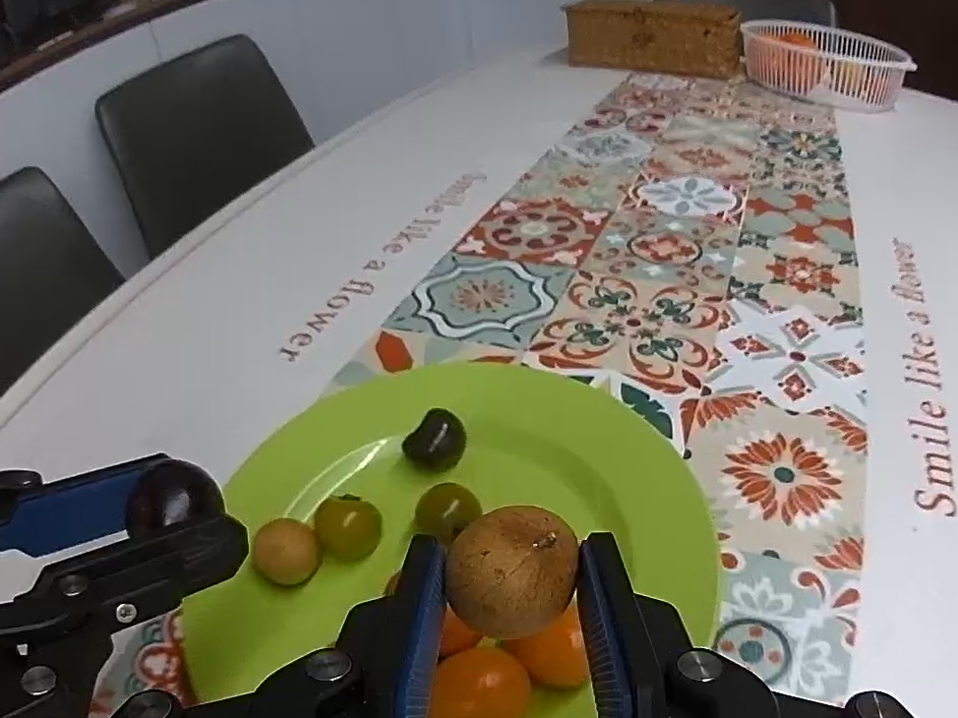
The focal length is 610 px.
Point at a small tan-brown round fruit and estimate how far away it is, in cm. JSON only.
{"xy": [515, 560], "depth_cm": 10.8}
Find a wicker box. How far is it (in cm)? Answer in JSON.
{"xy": [609, 31], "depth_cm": 78.4}
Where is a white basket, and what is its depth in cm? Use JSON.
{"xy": [810, 62], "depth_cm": 66.4}
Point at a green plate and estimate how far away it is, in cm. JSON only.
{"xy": [560, 445], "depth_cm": 27.6}
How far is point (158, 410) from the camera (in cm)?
34.4
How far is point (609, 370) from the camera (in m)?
0.329
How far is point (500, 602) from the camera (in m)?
0.106
